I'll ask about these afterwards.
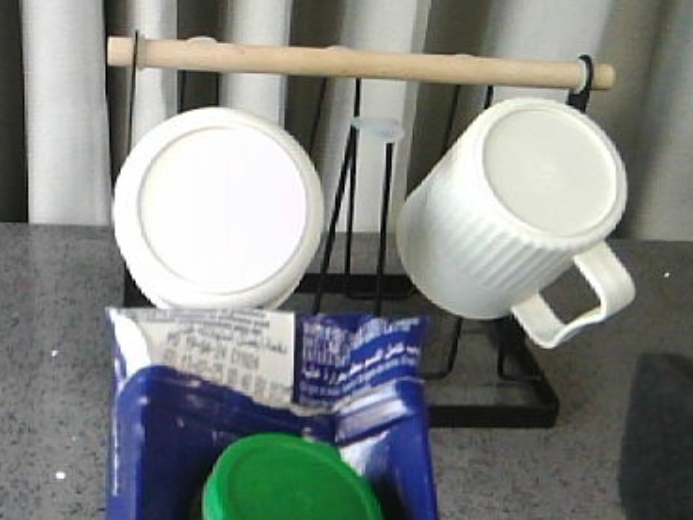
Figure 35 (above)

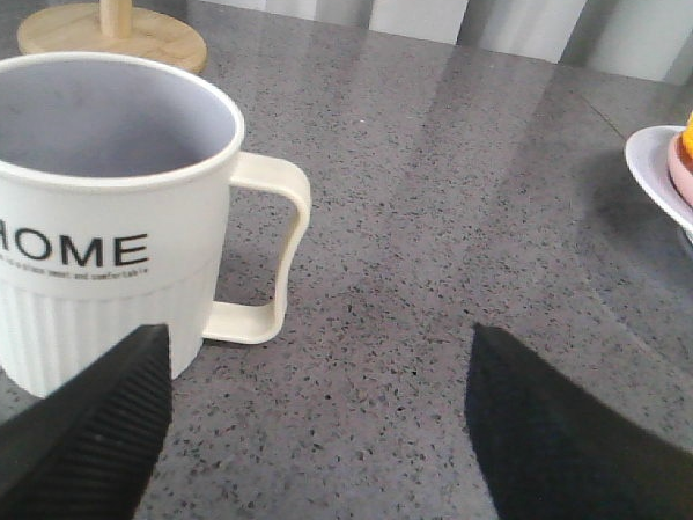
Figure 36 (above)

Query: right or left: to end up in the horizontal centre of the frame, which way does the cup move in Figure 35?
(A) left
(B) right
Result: (A)
